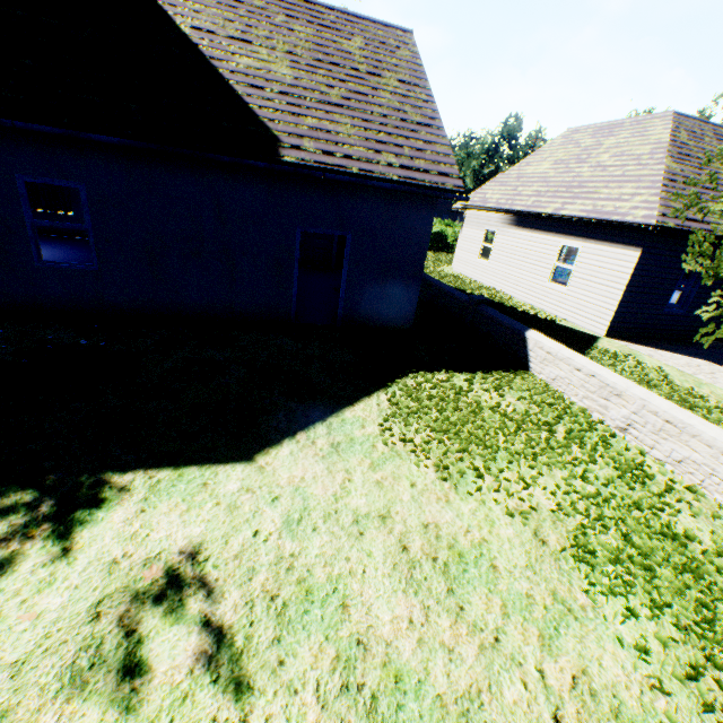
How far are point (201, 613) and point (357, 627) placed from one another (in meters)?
1.19

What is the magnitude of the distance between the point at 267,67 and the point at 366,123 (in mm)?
2581

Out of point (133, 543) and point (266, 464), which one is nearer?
point (133, 543)

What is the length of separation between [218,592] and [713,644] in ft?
13.6

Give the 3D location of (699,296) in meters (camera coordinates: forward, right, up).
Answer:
(12.13, 11.36, 2.18)

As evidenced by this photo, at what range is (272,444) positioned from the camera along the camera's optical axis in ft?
15.2

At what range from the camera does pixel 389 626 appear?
9.30ft

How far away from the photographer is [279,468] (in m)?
4.26

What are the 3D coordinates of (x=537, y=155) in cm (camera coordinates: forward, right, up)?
(1878, 913, 1071)

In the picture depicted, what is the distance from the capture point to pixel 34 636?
2.46 meters

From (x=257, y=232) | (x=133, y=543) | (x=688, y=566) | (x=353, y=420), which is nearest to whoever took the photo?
(x=133, y=543)

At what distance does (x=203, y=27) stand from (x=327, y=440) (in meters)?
9.82

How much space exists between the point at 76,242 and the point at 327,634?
16.8 m

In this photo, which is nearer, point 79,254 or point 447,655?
point 447,655

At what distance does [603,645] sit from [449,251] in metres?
29.8

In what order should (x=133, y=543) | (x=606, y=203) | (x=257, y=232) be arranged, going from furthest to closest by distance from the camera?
(x=606, y=203)
(x=257, y=232)
(x=133, y=543)

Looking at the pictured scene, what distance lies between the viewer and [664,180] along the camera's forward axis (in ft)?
37.6

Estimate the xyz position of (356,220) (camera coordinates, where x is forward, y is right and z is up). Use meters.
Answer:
(8.17, -0.11, 3.18)

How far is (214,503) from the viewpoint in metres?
3.67

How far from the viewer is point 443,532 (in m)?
3.73

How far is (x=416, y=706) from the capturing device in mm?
2402

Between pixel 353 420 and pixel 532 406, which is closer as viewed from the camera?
pixel 353 420

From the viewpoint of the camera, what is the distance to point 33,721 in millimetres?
2098
